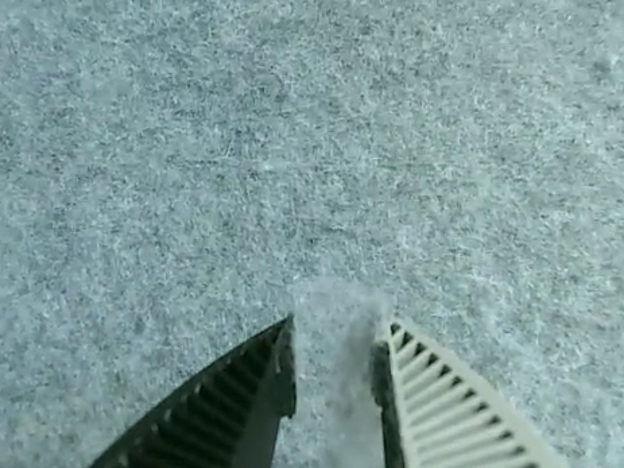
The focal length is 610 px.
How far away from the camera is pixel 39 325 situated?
184 mm

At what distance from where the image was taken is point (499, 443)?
9.1cm

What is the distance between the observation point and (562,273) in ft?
0.593

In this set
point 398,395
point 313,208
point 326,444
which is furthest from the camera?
point 313,208

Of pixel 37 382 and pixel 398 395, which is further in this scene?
pixel 37 382

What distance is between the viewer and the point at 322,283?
184mm

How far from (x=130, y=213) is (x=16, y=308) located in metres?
0.043

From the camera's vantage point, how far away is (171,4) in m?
0.204

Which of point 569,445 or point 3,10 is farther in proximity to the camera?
point 3,10

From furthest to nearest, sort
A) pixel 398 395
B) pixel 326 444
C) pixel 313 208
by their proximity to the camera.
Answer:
pixel 313 208
pixel 326 444
pixel 398 395

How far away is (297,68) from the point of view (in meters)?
0.199

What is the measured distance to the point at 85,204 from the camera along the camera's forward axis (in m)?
0.191

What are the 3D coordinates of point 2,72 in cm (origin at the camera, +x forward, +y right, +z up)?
(20.1, -10.0, 5.2)

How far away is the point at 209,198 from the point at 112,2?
0.245 feet

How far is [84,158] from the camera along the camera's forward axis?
0.194 meters

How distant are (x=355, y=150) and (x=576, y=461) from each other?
0.365 feet

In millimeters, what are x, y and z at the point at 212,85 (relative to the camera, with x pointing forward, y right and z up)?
(199, -32, 48)

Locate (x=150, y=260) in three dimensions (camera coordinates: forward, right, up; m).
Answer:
(0.188, -0.050, -0.008)

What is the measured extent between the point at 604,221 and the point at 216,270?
11.9 centimetres

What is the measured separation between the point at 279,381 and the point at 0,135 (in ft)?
0.430

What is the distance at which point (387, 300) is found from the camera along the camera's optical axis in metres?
0.181

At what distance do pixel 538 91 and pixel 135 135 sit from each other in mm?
129

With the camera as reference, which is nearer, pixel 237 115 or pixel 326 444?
pixel 326 444
